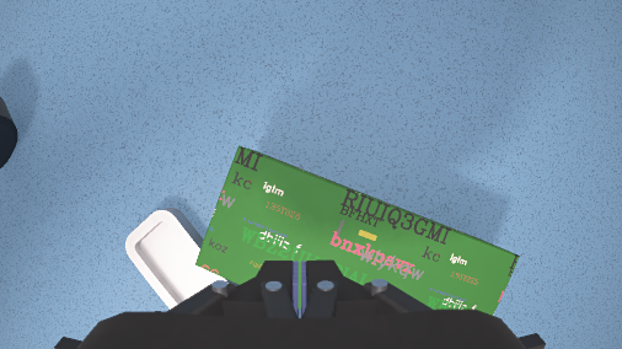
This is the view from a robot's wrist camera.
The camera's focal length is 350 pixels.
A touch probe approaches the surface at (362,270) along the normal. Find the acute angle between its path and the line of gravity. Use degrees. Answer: 0°
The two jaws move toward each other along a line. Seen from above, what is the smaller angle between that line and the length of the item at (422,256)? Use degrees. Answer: 22°
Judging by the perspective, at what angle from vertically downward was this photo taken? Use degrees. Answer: 1°
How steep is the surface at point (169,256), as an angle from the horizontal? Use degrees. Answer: 0°
